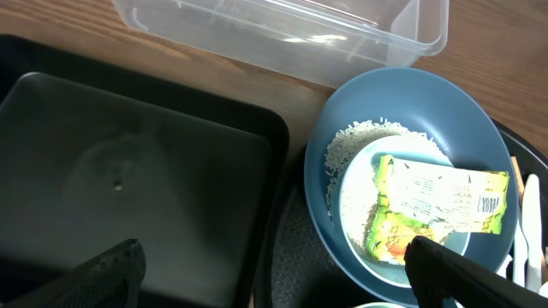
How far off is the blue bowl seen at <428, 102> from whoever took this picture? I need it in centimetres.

About 27 cm.

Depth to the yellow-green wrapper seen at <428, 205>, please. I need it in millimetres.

About 227 mm.

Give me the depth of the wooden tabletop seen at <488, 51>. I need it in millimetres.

About 370 mm.

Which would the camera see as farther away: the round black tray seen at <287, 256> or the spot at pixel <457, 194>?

The round black tray seen at <287, 256>.

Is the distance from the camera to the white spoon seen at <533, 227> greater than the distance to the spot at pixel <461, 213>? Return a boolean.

True

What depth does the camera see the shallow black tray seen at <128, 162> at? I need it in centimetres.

About 26 cm.

